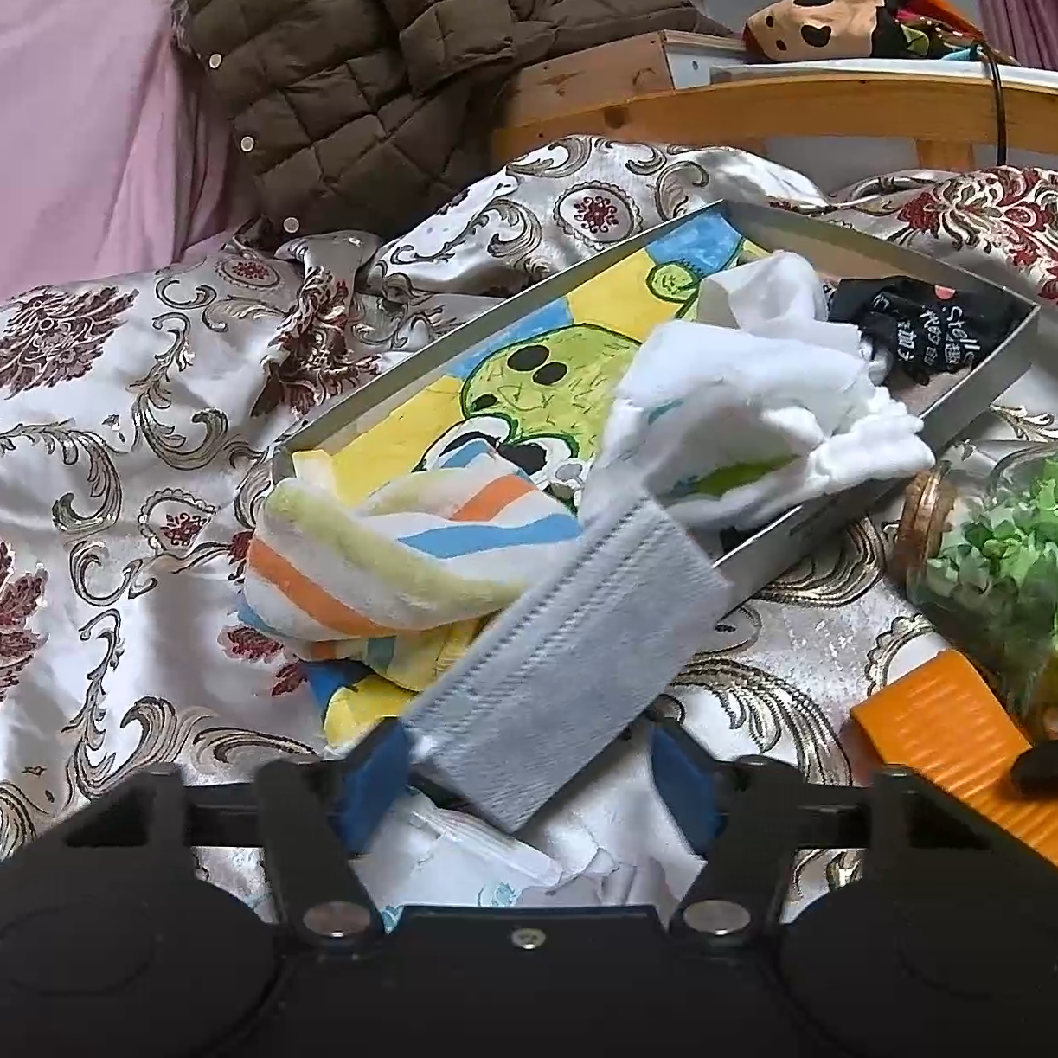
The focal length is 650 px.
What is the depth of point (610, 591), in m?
0.149
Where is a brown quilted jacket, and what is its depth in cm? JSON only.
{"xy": [355, 91], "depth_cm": 60.8}
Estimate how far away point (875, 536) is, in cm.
23.2
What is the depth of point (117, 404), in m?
0.412
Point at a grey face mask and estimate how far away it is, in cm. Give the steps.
Location: (599, 665)
Edge pixels: (447, 787), (692, 540)
Size in pixels = √((692 - 447)² + (787 - 540)²) = 348 px
Physical size ≈ 8.3 cm
Depth = focal length × physical size / size in pixels = 650 × 8.3 / 348 = 15.5 cm
